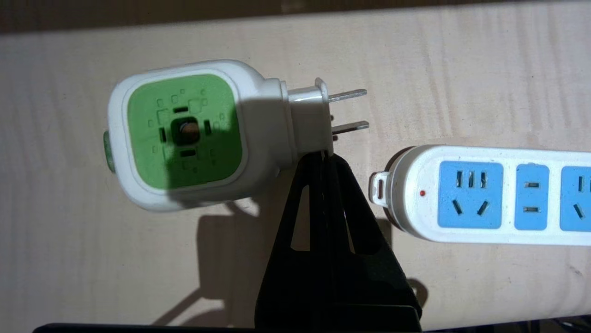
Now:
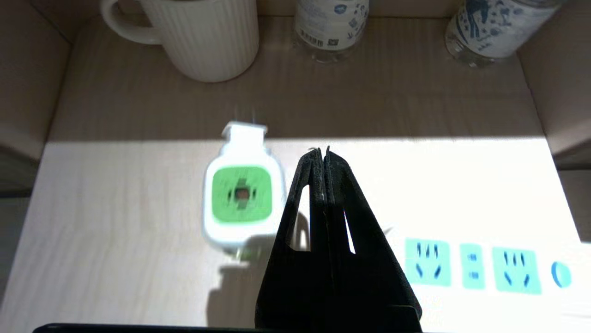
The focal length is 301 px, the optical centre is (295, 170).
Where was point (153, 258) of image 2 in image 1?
[93, 203]
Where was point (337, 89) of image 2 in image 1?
out of view
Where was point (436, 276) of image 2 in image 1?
[479, 215]
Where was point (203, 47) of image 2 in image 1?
out of view
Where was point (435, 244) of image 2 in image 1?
[482, 170]
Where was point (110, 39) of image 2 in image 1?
out of view
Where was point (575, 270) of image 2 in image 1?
out of view
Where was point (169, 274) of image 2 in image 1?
[118, 223]
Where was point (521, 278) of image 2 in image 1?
out of view
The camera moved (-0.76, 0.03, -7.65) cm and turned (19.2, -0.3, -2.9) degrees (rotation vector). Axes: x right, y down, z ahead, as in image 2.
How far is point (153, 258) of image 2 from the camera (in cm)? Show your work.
Same point in image 1: (93, 203)
Lens distortion: small
Without the rotation = (93, 203) rotated by (-19.2, 0.3, 2.9) degrees = (72, 301)
Parallax in x = 72 − 153 = -81 px
Pixels from centre = 72 − 295 = -223 px
Depth = (focal length × move right − pixels from centre × move ahead) / parallax = (301 × (-0.76) − (-223) × (-7.65)) / (-81) = (-228.76 − 1705.95) / (-81) = -1934.71 / (-81) = 23.9 cm
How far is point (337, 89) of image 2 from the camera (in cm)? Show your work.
Same point in image 1: out of view, so can't triangulate
Estimated depth ≈ 29.4 cm
